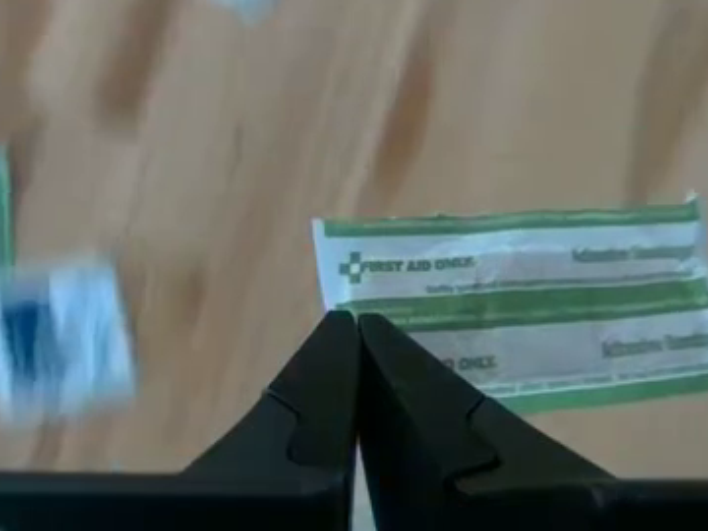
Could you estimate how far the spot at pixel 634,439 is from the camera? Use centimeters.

27 cm

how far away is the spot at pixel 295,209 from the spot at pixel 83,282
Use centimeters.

9 cm

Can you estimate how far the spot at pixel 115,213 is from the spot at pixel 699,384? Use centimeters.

25 cm

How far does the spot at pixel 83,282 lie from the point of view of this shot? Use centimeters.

24 cm

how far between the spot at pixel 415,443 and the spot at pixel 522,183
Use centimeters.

20 cm

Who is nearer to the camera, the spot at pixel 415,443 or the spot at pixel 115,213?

The spot at pixel 415,443

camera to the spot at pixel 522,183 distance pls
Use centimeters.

26 cm

